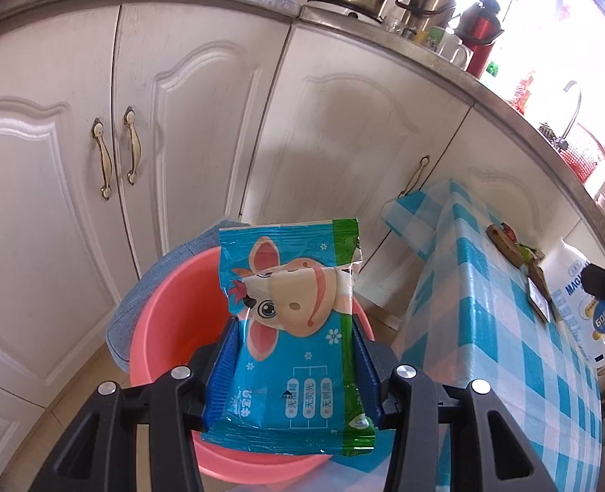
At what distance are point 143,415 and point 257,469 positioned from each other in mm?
126

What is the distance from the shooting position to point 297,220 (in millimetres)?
762

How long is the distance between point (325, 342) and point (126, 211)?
423mm

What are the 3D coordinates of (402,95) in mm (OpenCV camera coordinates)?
(208, -313, 451)

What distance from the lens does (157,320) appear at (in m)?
0.187

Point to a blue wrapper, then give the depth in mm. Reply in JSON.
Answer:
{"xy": [298, 331], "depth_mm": 110}

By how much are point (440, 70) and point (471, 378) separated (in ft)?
1.675

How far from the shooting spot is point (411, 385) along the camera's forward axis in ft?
0.219

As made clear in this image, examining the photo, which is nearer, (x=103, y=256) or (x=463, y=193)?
(x=103, y=256)

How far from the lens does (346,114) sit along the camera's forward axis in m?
0.528

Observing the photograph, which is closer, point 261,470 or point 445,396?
point 445,396

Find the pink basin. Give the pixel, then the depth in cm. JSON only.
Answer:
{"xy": [161, 314], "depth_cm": 19.4}

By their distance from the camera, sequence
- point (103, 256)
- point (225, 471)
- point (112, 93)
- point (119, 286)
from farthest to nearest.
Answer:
point (119, 286) > point (103, 256) > point (112, 93) > point (225, 471)

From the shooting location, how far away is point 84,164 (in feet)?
0.804

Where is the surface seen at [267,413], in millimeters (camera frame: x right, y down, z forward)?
(-13, 67, 88)

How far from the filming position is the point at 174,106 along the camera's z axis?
0.343m

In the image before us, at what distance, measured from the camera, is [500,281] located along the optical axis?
258 mm

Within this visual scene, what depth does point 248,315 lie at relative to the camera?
118 mm

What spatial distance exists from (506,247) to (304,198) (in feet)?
1.701
